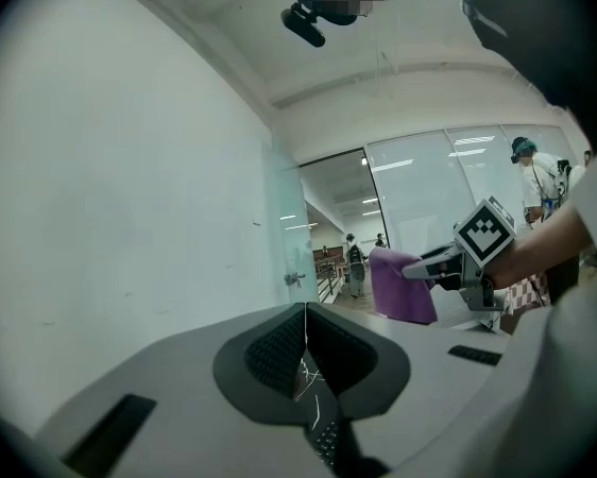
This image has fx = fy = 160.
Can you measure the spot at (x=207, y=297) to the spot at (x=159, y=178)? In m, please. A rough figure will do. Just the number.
0.5
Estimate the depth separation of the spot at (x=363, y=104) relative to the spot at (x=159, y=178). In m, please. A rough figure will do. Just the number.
1.1
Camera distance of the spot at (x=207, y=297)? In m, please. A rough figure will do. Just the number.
0.6
